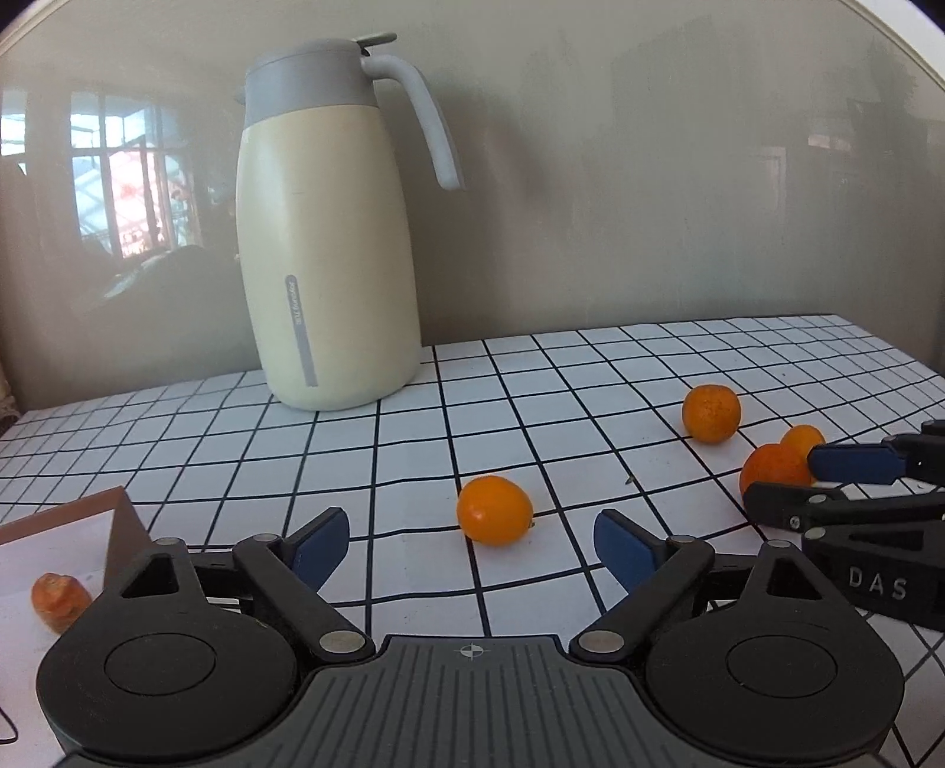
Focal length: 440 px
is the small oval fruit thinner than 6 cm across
yep
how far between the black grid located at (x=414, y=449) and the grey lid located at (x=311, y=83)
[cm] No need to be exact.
25 cm
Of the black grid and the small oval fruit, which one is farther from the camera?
the black grid
